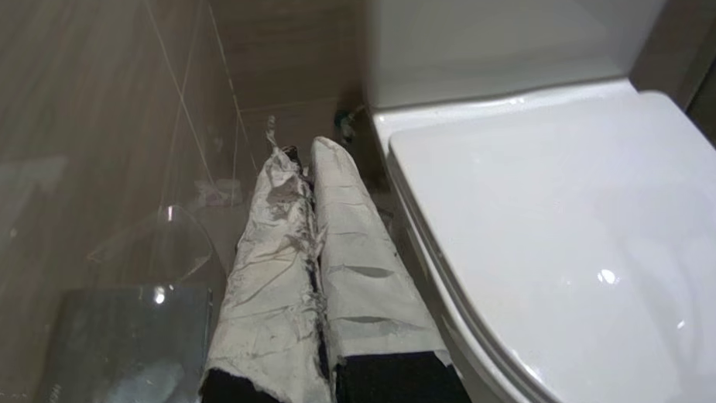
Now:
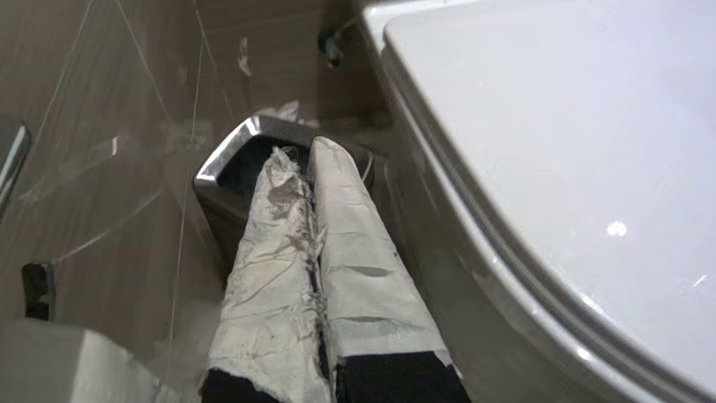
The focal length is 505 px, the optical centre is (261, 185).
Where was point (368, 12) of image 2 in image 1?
[376, 117]
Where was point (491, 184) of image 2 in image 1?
[464, 273]
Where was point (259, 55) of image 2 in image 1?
[285, 129]
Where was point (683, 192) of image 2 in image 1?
[597, 286]
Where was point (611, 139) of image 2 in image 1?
[551, 242]
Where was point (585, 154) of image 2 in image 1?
[532, 253]
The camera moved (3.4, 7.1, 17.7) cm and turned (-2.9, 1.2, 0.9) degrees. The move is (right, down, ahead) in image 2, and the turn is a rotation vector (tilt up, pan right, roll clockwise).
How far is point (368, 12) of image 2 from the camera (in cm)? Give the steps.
Match in image 1: (376, 117)
Lens distortion: small
Without the rotation = (376, 117) rotated by (2.9, -1.2, -0.9) degrees = (365, 89)
Disparity in y = 89 − 12 = 77 px
Pixels from centre = 89 − 185 = -96 px
Depth = (focal length × move down − pixels from centre × move ahead) / disparity = (505 × 7.1 − (-96) × 17.7) / 77 = (3585.5 − (-1699.2)) / 77 = 5284.7 / 77 = 68.6 cm
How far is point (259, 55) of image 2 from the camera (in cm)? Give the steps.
Match in image 1: (285, 129)
Lens distortion: small
Without the rotation = (285, 129) rotated by (2.9, -1.2, -0.9) degrees = (273, 103)
Disparity in y = 103 − 55 = 48 px
Pixels from centre = 103 − 185 = -82 px
Depth = (focal length × move down − pixels from centre × move ahead) / disparity = (505 × 7.1 − (-82) × 17.7) / 48 = (3585.5 − (-1451.4)) / 48 = 5036.9 / 48 = 104.9 cm
